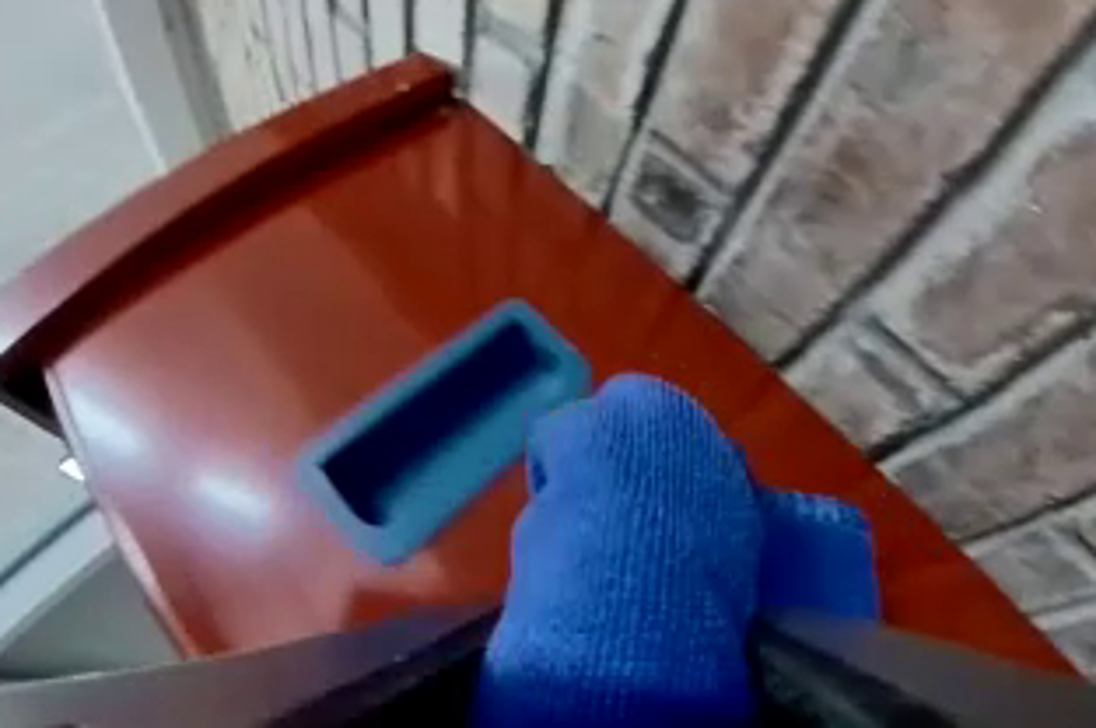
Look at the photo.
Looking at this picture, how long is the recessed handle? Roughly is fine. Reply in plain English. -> 80 mm, roughly.
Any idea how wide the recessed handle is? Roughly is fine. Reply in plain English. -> I'd put it at 36 mm.
